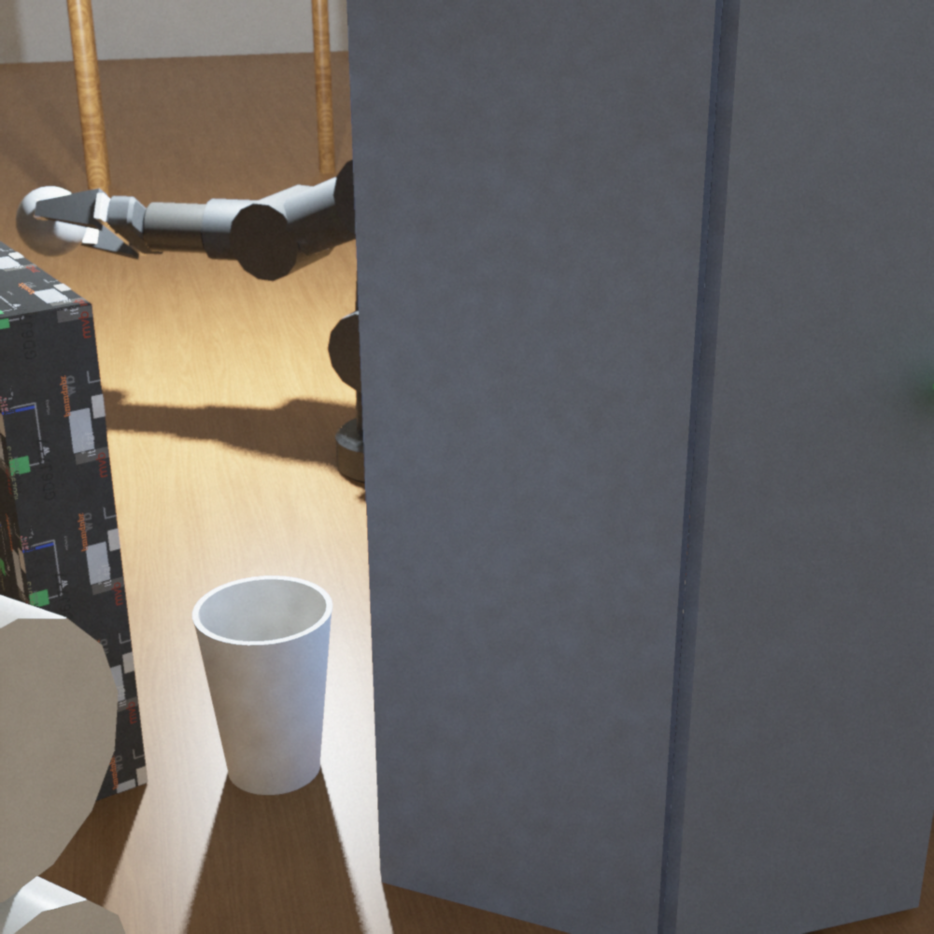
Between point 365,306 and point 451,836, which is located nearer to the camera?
point 365,306

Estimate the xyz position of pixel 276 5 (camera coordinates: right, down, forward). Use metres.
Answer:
(-0.521, -1.266, 3.837)

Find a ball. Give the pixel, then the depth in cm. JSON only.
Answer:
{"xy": [46, 231], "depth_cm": 128.7}

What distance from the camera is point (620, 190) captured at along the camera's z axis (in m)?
0.558

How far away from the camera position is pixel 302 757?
0.817 m

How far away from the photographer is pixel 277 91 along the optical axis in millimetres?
3253

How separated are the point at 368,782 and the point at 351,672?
124 mm

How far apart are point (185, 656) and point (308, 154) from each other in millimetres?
1759

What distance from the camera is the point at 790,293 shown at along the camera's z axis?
1.848 feet

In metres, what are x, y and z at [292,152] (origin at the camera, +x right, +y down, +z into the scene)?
(-0.322, -0.581, 2.590)

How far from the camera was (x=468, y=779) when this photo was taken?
702mm

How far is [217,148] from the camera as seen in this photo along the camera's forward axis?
2.635 meters

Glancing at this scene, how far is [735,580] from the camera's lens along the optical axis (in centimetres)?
61.1

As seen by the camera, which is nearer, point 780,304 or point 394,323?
point 780,304

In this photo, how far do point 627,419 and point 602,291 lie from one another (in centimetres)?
5.6

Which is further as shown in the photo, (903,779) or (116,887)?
(116,887)

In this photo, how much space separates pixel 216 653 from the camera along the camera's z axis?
0.778 m

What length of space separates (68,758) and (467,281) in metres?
0.266
